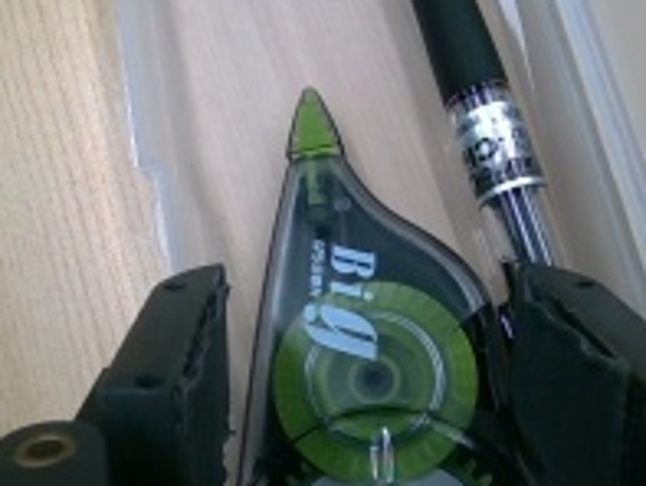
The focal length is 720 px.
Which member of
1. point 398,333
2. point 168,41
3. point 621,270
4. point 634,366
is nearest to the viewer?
point 634,366

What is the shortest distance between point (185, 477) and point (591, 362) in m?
0.04

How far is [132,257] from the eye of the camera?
0.434ft

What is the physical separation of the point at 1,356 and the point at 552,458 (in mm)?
98

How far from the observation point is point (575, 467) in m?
0.08

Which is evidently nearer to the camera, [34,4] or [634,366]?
[634,366]

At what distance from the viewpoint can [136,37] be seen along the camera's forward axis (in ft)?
0.48

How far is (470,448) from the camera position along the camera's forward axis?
0.294ft

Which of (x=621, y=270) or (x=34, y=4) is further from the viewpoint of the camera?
(x=34, y=4)

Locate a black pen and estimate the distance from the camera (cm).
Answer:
[470, 73], 12.4 cm

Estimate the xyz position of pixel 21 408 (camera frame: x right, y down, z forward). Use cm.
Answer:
(-5.4, 3.0, 12.6)

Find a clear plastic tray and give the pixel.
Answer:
(155, 73)

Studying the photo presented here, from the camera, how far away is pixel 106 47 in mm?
145

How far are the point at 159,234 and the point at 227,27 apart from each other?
0.04 m

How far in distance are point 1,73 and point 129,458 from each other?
10.5cm

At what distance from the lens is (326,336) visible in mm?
92

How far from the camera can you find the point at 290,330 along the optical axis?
9.3 cm

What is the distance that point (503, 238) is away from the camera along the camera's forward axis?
0.11 meters

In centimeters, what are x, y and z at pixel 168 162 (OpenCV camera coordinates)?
(-3.0, -1.5, 13.7)
